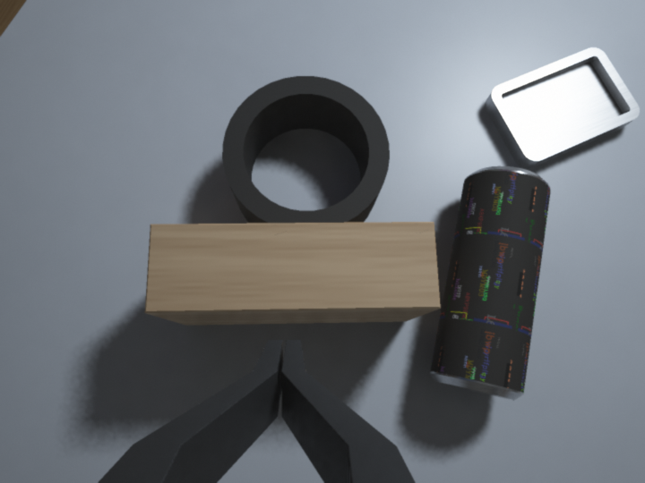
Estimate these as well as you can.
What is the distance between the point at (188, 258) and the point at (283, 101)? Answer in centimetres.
13

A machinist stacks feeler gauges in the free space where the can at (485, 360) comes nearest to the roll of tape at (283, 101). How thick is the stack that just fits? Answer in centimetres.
5

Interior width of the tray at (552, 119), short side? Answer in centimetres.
5

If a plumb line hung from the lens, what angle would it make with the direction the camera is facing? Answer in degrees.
14

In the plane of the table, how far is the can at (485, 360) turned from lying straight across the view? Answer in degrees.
77

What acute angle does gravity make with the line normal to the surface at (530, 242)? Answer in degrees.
25

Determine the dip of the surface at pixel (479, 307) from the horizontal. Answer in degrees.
27

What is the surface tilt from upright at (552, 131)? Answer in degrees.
90

